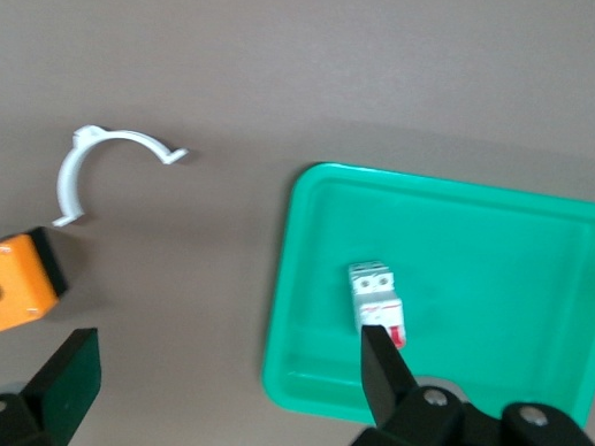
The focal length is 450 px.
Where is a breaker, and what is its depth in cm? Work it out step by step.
Position in the image: (378, 301)
Opposite edges: (355, 309), (402, 303)
Span in pixels = √((402 − 355)² + (309 − 303)²) = 47 px
Physical span ≈ 4.2 cm
Distance = focal length × physical span / span in pixels = 450 × 4.2 / 47 = 40.2 cm
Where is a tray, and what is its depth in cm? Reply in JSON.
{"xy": [511, 262], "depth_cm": 45.2}
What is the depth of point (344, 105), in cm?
43.5
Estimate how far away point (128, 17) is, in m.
0.431
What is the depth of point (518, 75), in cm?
42.3
